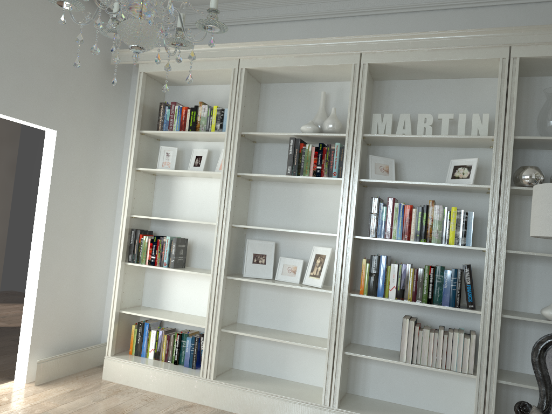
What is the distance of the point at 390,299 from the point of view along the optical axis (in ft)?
10.7

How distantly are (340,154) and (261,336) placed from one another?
1.48m

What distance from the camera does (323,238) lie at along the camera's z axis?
382 cm

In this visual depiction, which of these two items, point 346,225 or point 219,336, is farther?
point 219,336

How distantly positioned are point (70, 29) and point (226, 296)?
8.22ft

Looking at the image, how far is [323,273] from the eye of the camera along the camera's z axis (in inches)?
139

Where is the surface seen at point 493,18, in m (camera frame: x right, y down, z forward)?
(1.59, -1.38, 3.50)

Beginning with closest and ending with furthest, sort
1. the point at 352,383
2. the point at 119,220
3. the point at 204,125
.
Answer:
1. the point at 352,383
2. the point at 204,125
3. the point at 119,220

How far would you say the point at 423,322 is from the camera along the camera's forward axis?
349 cm

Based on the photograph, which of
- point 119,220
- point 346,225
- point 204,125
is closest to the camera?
point 346,225

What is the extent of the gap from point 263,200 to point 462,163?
1.59 meters

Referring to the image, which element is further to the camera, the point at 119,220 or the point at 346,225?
the point at 119,220

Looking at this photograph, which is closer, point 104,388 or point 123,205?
point 104,388

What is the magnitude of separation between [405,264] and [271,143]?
4.98 ft

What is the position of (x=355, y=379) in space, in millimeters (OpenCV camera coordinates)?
(604, 1312, 3631)

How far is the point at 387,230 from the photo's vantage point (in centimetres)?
335

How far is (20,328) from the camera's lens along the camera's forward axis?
5.45 m

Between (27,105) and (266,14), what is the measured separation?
2.06m

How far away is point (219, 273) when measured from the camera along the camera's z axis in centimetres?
370

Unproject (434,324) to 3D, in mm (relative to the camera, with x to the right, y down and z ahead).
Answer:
(1147, 854, 3467)

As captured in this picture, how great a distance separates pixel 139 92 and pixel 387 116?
2.11 m

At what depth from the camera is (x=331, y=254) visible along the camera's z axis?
11.7 ft

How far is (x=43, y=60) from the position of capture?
3671 millimetres
